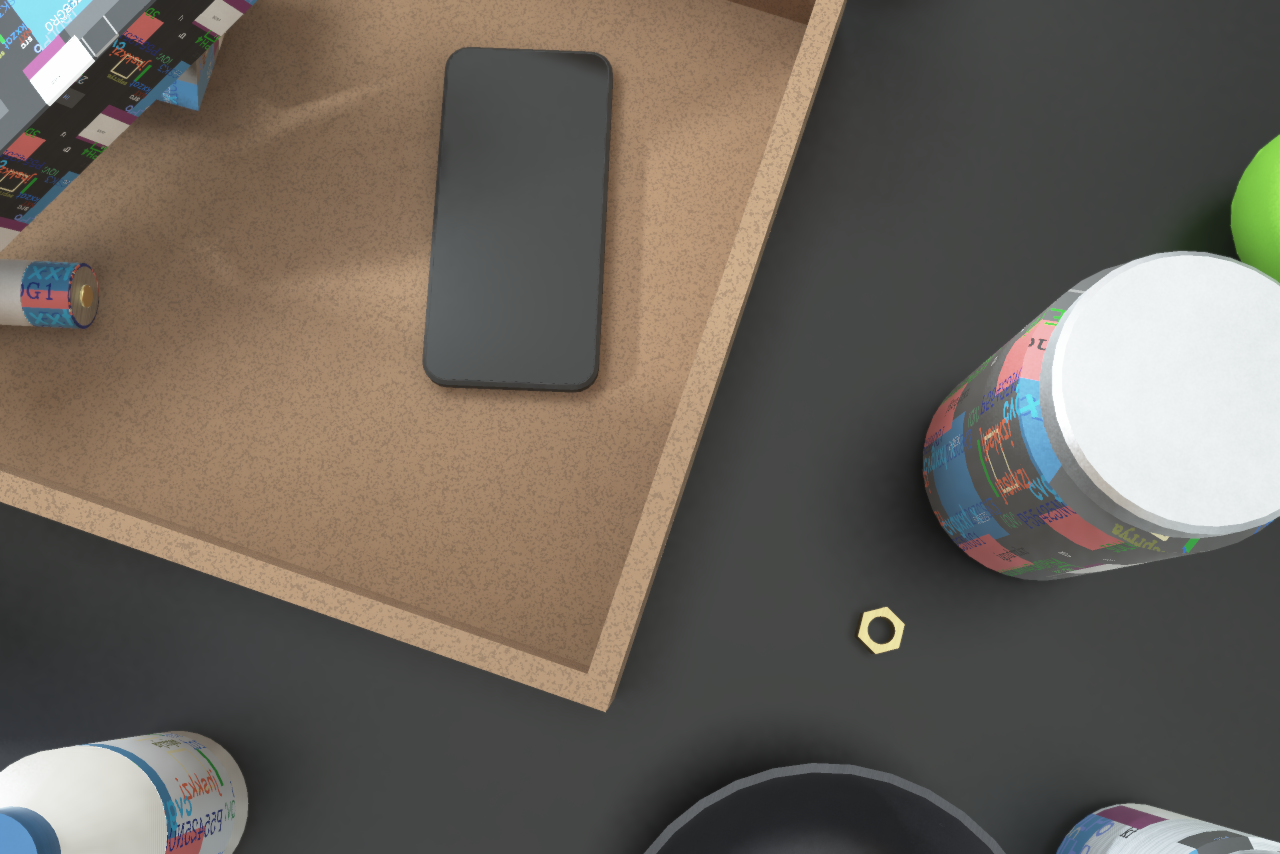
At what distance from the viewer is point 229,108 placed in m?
0.50

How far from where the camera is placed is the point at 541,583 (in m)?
0.47

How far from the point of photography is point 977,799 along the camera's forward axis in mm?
454

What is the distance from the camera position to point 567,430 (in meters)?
0.48

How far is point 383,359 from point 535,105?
0.401 ft

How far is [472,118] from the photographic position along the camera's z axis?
19.47 inches

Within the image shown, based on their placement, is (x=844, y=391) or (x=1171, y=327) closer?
(x=1171, y=327)

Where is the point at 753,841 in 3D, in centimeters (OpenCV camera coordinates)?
(4.2, 15.2, 44.1)

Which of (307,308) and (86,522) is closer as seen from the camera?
(86,522)

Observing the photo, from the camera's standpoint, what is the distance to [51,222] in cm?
49.5

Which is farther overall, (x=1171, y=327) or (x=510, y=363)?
(x=510, y=363)

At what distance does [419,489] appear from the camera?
0.47 metres

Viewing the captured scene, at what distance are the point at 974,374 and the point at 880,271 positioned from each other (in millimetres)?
80

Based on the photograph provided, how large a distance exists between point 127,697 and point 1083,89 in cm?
46.0

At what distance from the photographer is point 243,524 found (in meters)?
0.47

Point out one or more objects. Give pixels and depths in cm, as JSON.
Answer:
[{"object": "battery", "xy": [47, 294], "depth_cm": 46.2}, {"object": "nut", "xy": [893, 625], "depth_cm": 46.0}]

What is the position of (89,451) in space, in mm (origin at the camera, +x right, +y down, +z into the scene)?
(-219, 10, 477)

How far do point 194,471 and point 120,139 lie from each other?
0.15 meters
